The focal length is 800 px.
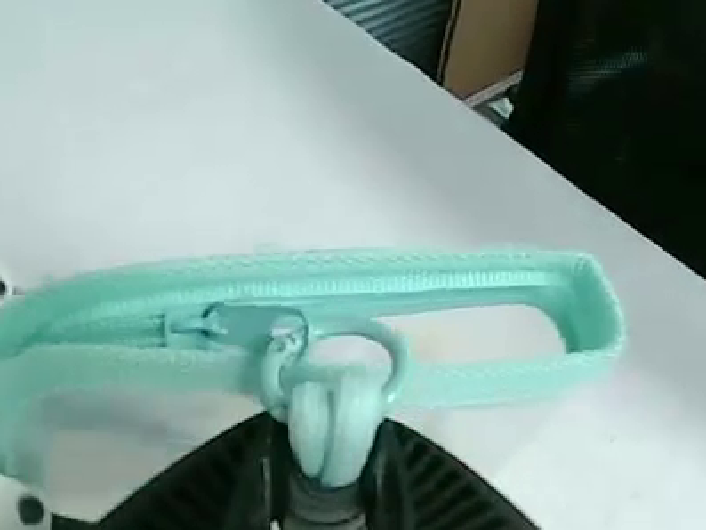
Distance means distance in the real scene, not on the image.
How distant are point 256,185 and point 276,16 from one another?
0.170 m

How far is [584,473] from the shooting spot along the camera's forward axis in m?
0.383

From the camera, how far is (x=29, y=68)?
48.5 cm

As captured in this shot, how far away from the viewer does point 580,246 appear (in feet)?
1.572

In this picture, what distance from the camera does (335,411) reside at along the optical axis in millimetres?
124

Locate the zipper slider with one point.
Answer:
(246, 329)

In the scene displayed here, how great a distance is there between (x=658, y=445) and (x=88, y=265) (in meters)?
0.301

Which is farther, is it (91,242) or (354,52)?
(354,52)

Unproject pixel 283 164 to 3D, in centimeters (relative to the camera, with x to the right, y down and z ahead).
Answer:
(-4.1, -5.9, 47.7)

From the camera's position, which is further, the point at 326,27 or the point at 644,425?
the point at 326,27

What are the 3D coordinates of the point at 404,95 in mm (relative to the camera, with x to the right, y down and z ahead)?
(34, -113, 541)

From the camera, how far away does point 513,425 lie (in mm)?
391

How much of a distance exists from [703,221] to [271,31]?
324 mm

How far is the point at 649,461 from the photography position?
39.5 centimetres

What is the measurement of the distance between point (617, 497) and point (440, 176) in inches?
8.46

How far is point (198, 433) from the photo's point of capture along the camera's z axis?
13.95 inches

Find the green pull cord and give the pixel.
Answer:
(333, 418)

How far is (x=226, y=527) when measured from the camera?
10.3 cm
